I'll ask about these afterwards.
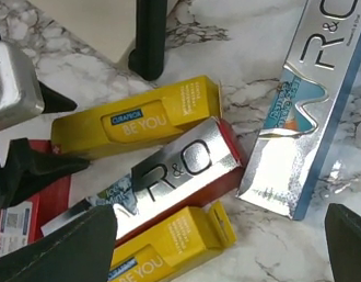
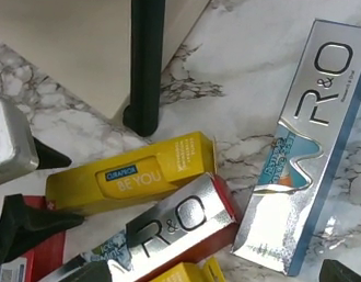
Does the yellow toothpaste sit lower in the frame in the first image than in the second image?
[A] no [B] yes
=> A
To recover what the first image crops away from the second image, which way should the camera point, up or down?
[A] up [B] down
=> A
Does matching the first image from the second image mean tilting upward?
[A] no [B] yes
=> A
